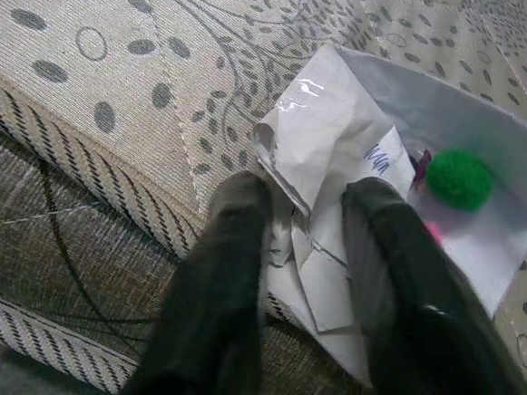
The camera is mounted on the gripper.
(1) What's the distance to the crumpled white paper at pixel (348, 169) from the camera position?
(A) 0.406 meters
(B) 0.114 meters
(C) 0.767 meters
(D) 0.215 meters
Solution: (B) 0.114 meters
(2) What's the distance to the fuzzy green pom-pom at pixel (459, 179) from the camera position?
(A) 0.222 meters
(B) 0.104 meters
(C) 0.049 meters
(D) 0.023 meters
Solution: (B) 0.104 meters
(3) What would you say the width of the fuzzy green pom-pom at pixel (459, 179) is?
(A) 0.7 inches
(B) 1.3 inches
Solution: (A) 0.7 inches
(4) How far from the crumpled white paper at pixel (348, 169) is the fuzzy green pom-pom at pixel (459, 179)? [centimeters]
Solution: 3.1 centimeters
